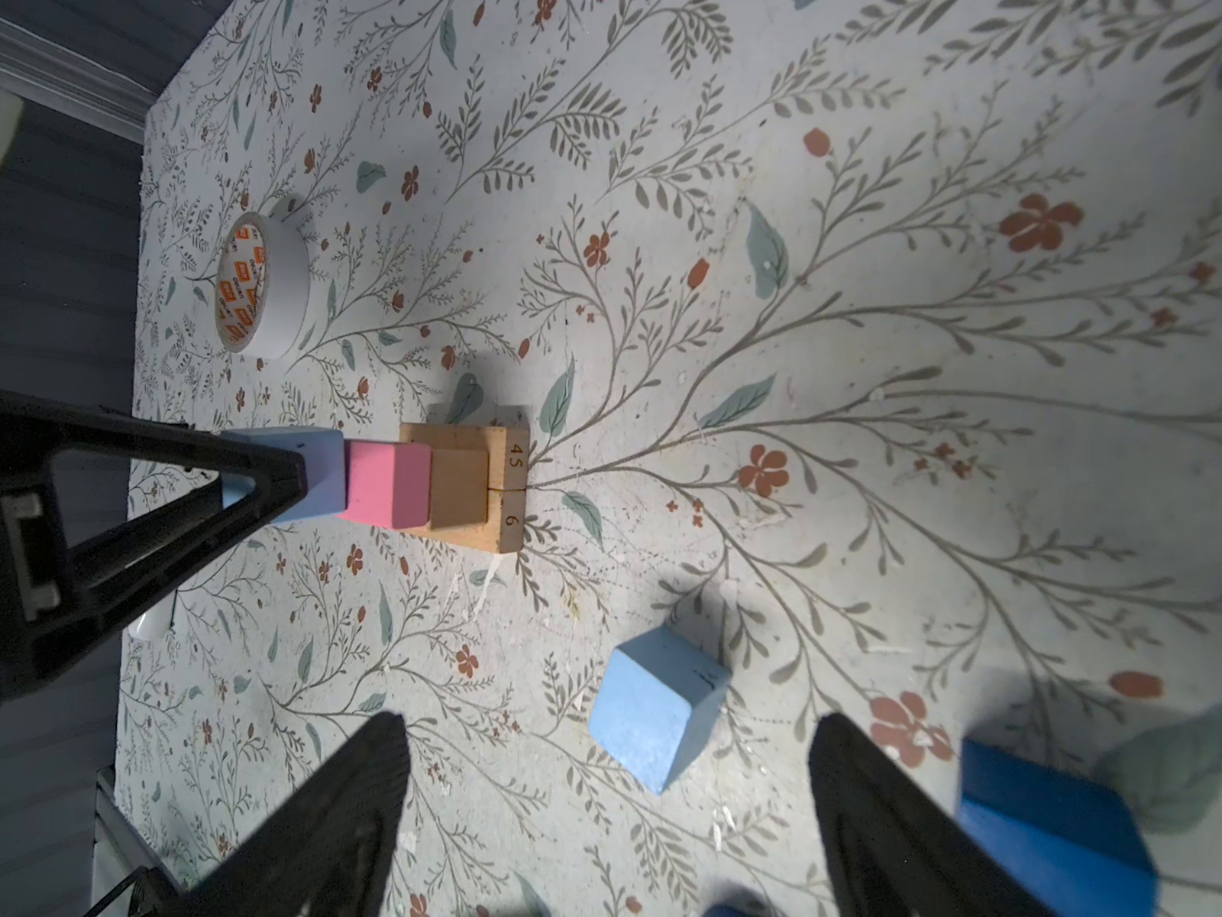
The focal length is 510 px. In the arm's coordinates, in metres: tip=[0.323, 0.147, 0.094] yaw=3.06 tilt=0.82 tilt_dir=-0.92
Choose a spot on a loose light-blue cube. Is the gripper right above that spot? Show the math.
Loose light-blue cube: at (657, 719)
Spot straight below the gripper: (758, 641)
Error right in the picture ≈ -0.021 m
Error up in the picture ≈ -0.018 m
Picture right, in the arm's axes = (cos(yaw), sin(yaw)) = (cos(3.06), sin(3.06)) = (-0.997, 0.082)
Picture up, in the arm's axes = (-sin(yaw), cos(yaw)) = (-0.082, -0.997)
Move = error right * picture right + error up * picture up = -0.021 * (-0.997, 0.082) + (-0.018) * (-0.082, -0.997) = (0.022, 0.016) m
Target = tip + move = (0.323, 0.147) + (0.022, 0.016) = (0.345, 0.163) m
Length of the move = sqrt(0.022^2 + 0.016^2) = 0.027 m
Lined up (within 0.02 m)? 0.027 >= 0.02, so no
